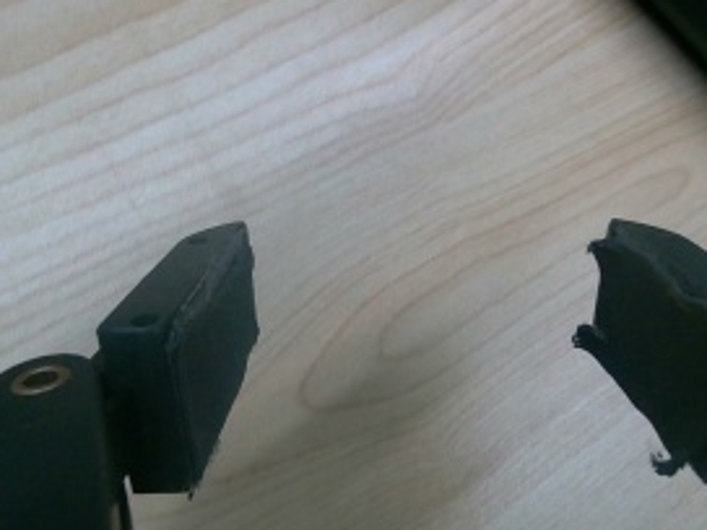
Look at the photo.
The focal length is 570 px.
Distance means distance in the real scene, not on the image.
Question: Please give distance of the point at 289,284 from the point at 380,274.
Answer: 2.3 cm

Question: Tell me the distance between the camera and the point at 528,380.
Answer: 13.8 cm

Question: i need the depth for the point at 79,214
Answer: 14.3 cm

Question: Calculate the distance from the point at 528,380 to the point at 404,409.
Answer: 3.2 cm

